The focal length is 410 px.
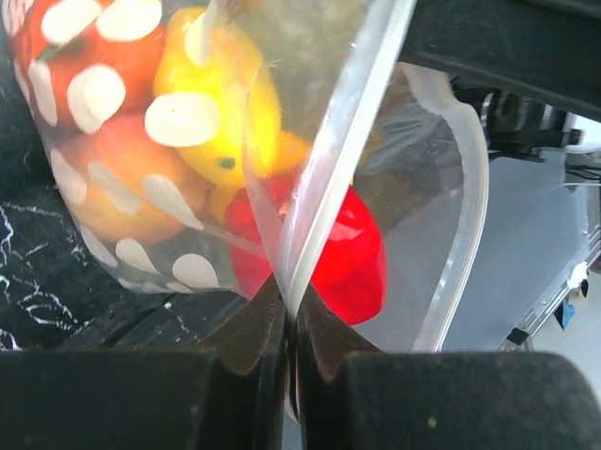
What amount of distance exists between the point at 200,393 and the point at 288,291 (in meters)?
0.08

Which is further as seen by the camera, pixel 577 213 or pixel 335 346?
pixel 577 213

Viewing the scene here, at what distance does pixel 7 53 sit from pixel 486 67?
0.29 meters

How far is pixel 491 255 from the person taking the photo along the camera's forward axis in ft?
2.12

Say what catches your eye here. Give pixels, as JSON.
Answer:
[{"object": "yellow pepper", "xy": [207, 104]}, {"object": "whitish zipper strip", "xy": [346, 141]}, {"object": "red pepper", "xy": [350, 254]}]

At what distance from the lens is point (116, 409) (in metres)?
0.03

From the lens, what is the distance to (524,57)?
0.379ft

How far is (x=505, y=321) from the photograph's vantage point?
734 millimetres

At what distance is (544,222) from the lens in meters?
0.71

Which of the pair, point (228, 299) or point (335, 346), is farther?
point (228, 299)

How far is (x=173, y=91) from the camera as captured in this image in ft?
0.53

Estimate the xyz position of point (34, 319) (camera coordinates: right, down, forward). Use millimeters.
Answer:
(-203, 72, 304)

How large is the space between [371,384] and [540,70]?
12.0 centimetres

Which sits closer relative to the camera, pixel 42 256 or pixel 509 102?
pixel 42 256

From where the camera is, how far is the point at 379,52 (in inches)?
4.22

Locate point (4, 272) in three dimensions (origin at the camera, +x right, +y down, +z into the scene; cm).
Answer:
(-21.3, 3.4, 28.5)

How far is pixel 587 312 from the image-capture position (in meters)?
1.83

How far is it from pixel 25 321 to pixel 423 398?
0.35 meters
